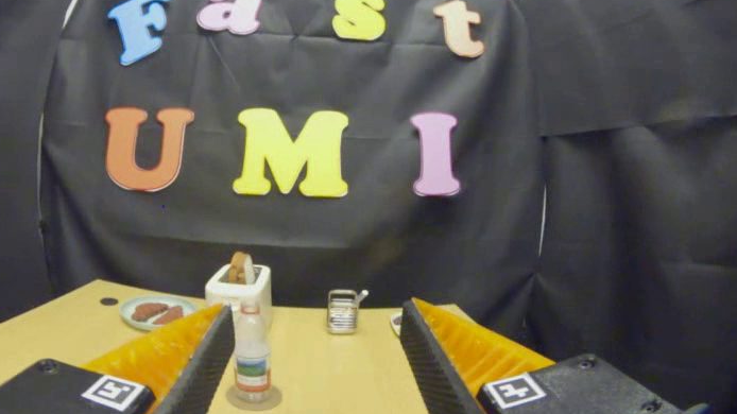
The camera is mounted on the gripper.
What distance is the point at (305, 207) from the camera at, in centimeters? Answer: It's roughly 103.1 centimeters from the lens.
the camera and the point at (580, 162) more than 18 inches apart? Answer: yes
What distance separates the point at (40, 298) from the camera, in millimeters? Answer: Depth: 803 millimeters.
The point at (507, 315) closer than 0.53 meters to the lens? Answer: no
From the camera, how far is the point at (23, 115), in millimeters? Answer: The point at (23, 115) sits about 725 millimeters away.
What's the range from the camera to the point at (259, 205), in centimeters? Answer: That's 100.9 centimeters.
